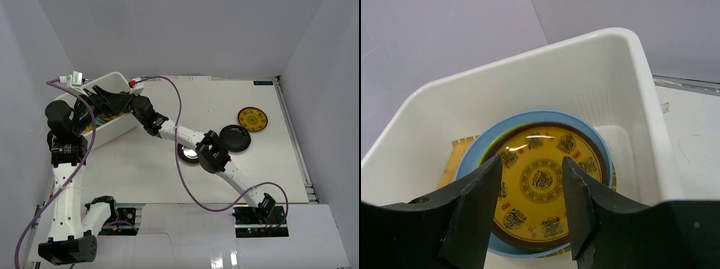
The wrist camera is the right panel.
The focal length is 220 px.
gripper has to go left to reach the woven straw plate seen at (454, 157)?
Yes.
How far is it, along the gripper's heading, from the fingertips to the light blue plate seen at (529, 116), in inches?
4.9 in.
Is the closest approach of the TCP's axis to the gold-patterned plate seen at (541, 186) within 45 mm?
No.
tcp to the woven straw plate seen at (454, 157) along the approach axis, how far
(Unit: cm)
13.4 cm.
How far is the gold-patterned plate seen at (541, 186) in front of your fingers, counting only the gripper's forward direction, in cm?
3.6 cm.
